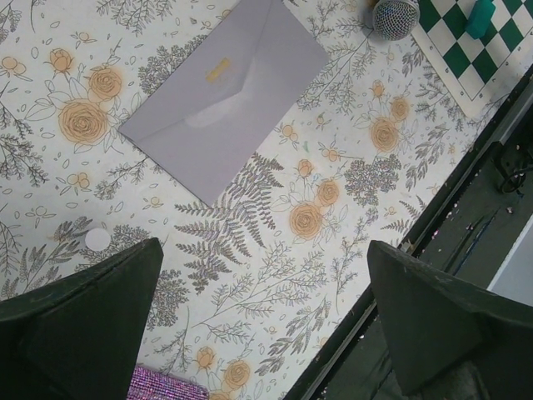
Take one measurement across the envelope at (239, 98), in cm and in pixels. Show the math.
Actual size ≈ 10.8 cm
Edges: (189, 56), (273, 127)
Apparent size = sqrt((273 - 189)^2 + (127 - 56)^2) = 110 px
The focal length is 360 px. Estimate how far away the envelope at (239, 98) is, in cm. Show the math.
Distance from the camera = focal length * actual size / apparent size = 360 * 10.8 / 110 = 35.3 cm
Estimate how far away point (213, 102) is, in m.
0.351
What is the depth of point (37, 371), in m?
0.071
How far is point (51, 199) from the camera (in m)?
0.307
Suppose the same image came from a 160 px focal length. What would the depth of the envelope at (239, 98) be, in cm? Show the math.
Distance from the camera = focal length * actual size / apparent size = 160 * 10.8 / 110 = 15.7 cm
